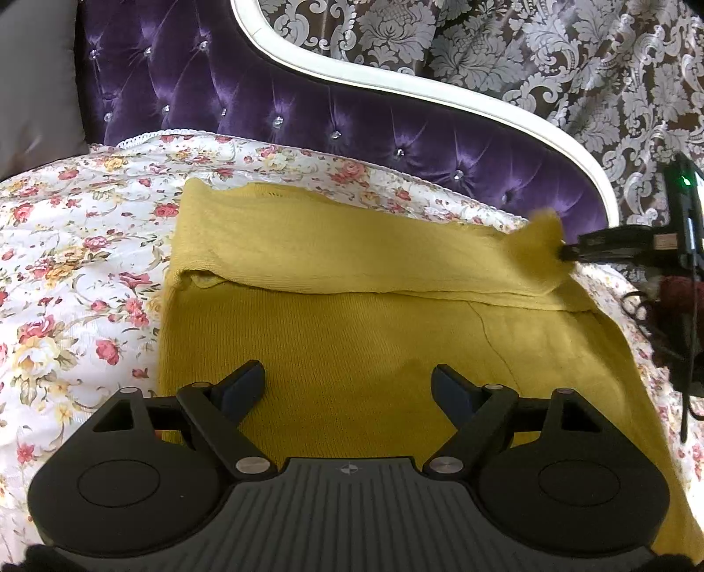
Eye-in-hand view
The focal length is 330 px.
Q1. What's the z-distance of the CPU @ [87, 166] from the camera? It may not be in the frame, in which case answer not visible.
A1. not visible

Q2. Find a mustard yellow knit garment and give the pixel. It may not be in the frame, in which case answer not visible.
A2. [352, 335]

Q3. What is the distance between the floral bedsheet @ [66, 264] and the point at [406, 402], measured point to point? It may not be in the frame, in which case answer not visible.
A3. 22.6 centimetres.

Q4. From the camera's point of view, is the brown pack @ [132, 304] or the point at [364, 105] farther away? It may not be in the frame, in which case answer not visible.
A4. not visible

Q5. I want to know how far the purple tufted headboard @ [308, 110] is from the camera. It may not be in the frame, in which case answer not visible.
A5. 43.2 centimetres.

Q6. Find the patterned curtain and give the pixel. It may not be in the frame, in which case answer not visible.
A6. [528, 53]

